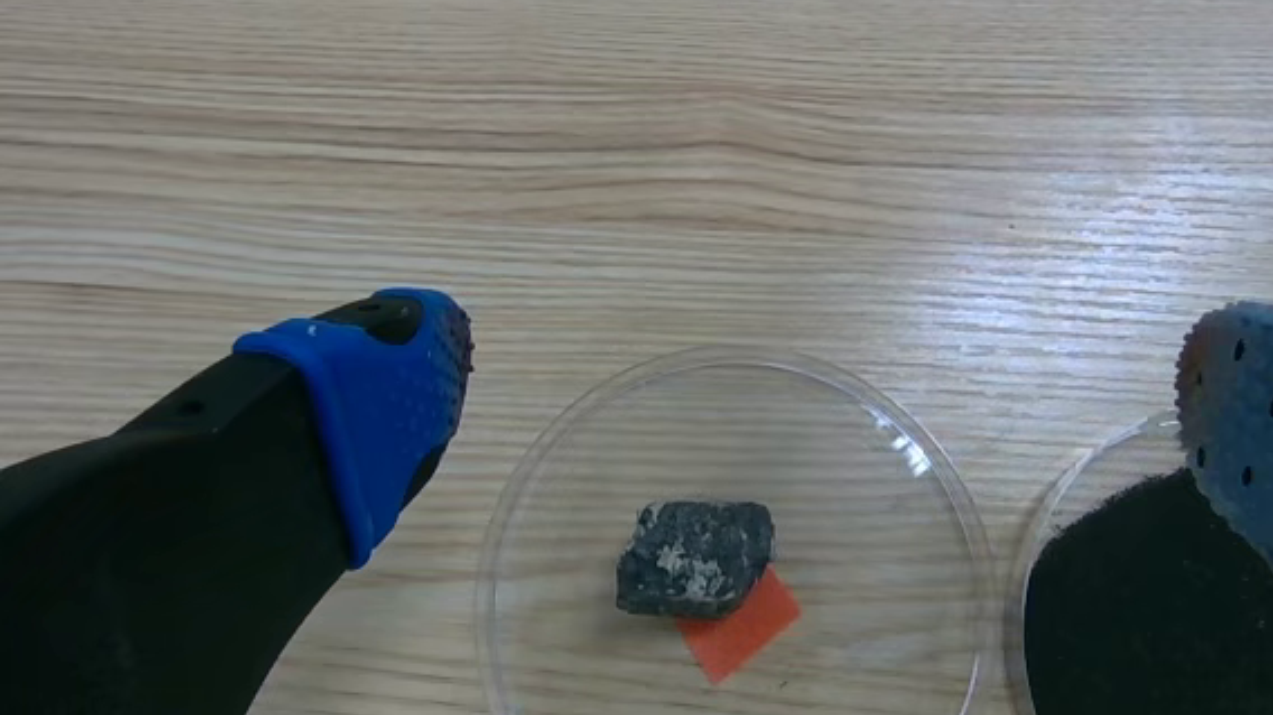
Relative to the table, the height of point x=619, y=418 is 0 cm.
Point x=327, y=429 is 9 cm above the table.
